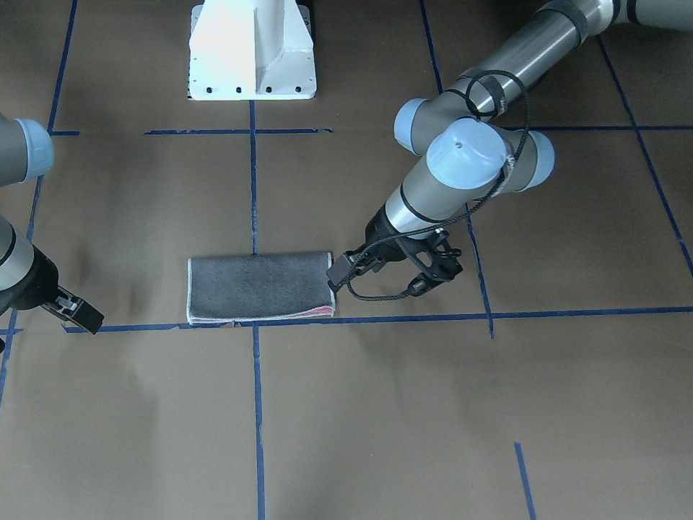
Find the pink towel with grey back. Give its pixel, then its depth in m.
(221, 289), 0.846 m
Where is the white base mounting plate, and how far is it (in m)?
(239, 49), 0.999 m
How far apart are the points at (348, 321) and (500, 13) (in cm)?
85.9
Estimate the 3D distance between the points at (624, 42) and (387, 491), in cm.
111.9
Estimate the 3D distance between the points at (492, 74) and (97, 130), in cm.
71.8
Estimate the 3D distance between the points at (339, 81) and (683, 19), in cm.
57.9
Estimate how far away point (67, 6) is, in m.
1.114
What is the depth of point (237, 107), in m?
1.023
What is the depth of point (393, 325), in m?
0.842
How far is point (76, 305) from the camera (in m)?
0.630
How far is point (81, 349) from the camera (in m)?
0.807
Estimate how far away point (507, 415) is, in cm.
78.6
